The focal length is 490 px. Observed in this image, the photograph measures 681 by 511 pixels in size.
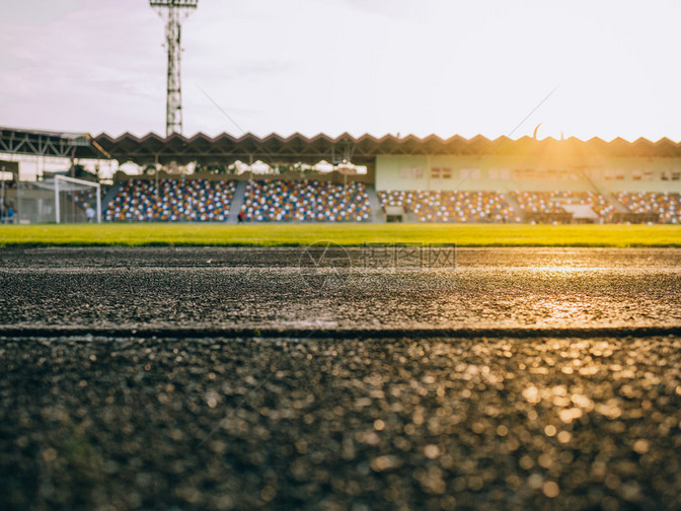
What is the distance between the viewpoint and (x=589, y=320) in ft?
8.61

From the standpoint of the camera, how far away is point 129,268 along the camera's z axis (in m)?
6.27

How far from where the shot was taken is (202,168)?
45.0 meters

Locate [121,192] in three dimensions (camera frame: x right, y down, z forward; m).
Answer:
(-18.14, -5.24, 42.16)

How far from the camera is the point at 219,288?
4.32 metres

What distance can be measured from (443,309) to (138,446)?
7.11 feet

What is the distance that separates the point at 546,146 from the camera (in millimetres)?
40055

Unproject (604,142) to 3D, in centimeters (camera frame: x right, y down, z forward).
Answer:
(2141, -917, 3811)

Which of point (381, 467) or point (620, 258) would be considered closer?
point (381, 467)

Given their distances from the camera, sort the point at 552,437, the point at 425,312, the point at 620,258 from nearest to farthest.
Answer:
the point at 552,437 → the point at 425,312 → the point at 620,258

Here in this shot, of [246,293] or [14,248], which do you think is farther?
[14,248]

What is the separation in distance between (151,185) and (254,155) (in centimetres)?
915

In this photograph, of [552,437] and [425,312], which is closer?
[552,437]

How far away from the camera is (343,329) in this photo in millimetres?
2523

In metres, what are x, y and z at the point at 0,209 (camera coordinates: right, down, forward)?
(-25.06, -3.38, 38.21)

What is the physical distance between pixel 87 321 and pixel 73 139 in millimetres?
43645

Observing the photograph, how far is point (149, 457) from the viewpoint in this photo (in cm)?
121

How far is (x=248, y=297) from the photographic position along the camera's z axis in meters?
3.74

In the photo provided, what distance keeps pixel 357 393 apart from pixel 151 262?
20.1 feet

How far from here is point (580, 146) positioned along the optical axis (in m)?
39.7

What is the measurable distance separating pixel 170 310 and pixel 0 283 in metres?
2.65

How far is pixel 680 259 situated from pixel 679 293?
172 inches

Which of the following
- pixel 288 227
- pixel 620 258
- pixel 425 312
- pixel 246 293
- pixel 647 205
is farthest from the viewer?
pixel 647 205
